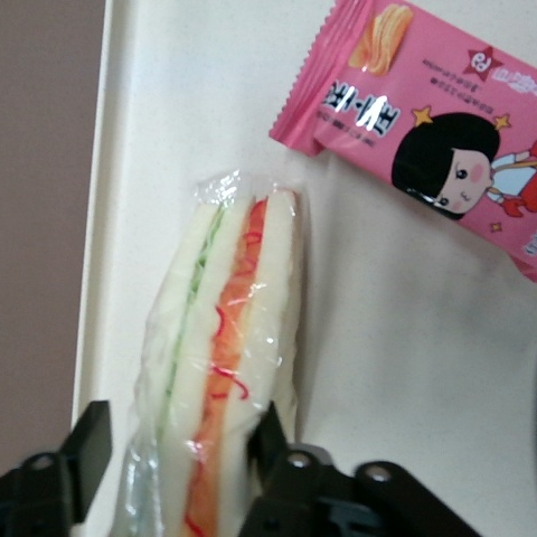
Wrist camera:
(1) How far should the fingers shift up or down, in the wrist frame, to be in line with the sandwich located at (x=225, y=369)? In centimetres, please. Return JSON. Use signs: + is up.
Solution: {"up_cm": 2.4}
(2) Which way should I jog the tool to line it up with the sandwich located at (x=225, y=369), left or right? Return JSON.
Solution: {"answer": "right"}
